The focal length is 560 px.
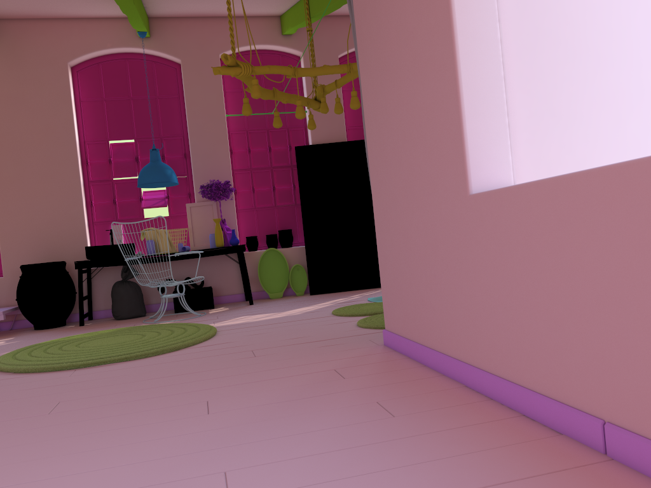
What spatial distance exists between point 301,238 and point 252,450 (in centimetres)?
650

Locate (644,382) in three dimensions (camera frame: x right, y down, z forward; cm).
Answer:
(93, 39, 165)

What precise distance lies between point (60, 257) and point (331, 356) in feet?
17.6

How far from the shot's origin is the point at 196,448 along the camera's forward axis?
2279 millimetres

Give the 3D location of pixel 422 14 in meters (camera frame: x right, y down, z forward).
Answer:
(0.49, -1.19, 2.85)

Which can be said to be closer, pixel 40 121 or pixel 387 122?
pixel 387 122

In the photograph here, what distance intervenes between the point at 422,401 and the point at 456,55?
1.59 meters

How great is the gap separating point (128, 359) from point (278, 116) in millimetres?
3013

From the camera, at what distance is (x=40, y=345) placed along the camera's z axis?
528 centimetres

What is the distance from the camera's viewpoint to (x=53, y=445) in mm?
2505

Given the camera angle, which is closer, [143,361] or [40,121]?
[143,361]

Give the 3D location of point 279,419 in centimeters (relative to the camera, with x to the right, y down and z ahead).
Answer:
(-21, 76, 255)

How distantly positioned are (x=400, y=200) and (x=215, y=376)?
62.4 inches

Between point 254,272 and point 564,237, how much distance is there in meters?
6.59

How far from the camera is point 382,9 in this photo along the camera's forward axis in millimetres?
3382

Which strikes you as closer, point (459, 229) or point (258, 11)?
point (459, 229)

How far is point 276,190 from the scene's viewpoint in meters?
8.54

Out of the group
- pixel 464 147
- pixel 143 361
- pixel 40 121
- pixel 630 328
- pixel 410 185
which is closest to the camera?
pixel 630 328

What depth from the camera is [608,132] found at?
283 centimetres

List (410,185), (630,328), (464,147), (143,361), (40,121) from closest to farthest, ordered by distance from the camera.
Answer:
1. (630,328)
2. (464,147)
3. (410,185)
4. (143,361)
5. (40,121)

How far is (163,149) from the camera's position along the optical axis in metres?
8.16

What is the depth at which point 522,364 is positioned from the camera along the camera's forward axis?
228 cm

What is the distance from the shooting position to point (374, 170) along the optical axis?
384 centimetres
